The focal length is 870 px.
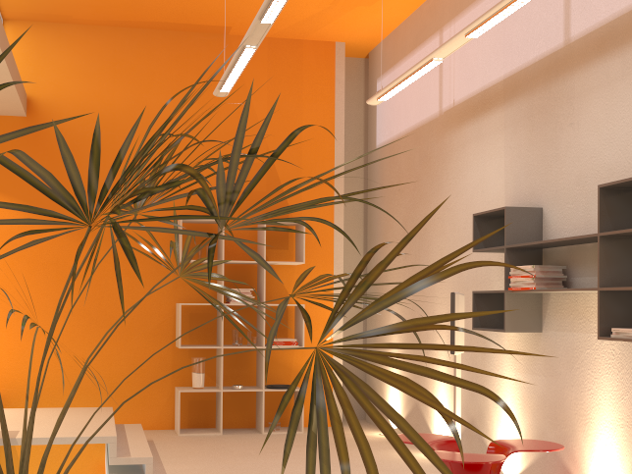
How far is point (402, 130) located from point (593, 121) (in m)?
3.19

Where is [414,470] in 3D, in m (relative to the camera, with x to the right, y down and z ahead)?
(0.23, 0.54, 2.01)

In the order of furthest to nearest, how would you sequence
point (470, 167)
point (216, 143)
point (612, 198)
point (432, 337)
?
point (216, 143) → point (432, 337) → point (470, 167) → point (612, 198)

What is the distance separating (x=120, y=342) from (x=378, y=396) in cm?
625

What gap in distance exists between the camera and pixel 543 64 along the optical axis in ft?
18.7

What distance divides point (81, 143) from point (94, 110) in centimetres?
34

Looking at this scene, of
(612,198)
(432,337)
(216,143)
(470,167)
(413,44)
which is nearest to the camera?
(612,198)

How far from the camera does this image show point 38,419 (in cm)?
660

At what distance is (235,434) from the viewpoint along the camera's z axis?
7.98 meters

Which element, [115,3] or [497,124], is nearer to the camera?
[497,124]

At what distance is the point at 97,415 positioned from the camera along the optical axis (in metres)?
6.89

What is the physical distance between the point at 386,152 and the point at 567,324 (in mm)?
3709

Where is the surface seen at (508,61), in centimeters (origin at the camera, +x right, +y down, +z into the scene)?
(132, -120, 615)

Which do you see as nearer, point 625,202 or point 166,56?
point 625,202

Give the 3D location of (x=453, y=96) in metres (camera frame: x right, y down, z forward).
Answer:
(1.09, -1.11, 7.06)

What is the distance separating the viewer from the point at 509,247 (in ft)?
18.1

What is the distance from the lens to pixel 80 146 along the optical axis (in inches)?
322

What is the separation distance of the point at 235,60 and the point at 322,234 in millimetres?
3199

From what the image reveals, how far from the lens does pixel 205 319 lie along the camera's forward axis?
329 inches

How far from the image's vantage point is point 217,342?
325 inches

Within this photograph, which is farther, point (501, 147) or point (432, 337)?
point (432, 337)

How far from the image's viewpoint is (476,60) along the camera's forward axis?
21.9 ft

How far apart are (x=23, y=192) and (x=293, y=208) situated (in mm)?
5864
